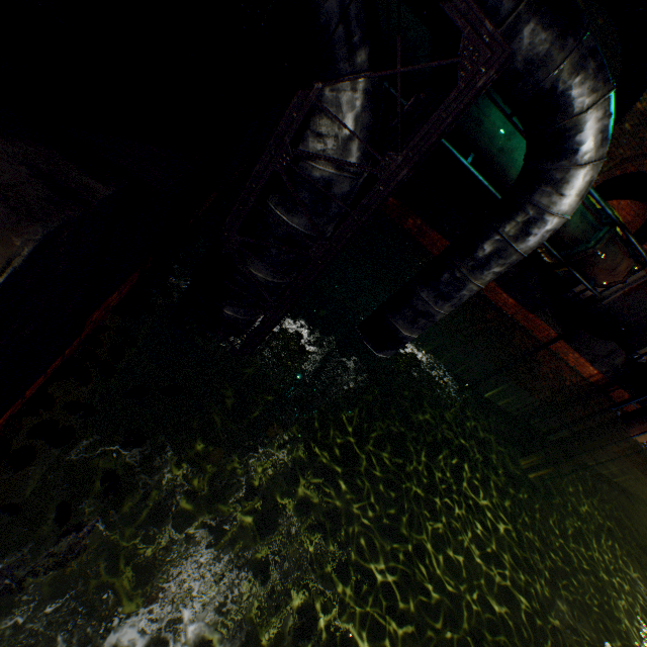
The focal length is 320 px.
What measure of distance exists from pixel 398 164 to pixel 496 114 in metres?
5.15

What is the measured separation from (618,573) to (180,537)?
18.2 meters

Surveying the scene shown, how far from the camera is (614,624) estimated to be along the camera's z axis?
1088 centimetres

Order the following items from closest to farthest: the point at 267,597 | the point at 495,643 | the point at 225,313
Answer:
the point at 225,313 < the point at 267,597 < the point at 495,643

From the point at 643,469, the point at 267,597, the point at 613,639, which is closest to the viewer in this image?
the point at 267,597

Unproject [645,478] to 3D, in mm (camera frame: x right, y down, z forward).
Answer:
(16081, 7750, 16156)

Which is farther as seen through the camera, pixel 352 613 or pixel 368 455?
pixel 368 455

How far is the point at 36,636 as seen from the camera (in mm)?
3545

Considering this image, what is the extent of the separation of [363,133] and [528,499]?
1513 cm

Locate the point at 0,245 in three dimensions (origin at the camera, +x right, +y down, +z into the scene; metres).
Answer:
(-0.83, -0.20, 0.83)

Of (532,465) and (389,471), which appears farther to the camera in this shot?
(532,465)

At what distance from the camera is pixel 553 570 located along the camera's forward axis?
10906 mm

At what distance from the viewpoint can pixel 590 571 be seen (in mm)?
11953

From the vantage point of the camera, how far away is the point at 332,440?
333 inches

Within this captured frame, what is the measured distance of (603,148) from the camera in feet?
8.66

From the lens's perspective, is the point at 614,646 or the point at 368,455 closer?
the point at 368,455

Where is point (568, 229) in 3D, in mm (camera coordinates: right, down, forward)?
(4952, -1889, 6535)

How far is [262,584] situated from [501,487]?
9.87 meters

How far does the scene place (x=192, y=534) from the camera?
521 centimetres

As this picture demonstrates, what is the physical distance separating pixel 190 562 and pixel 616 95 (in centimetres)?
1394

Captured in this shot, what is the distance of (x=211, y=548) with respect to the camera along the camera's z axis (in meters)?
5.34

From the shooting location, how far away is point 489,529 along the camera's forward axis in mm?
10148

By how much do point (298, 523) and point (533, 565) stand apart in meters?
8.79
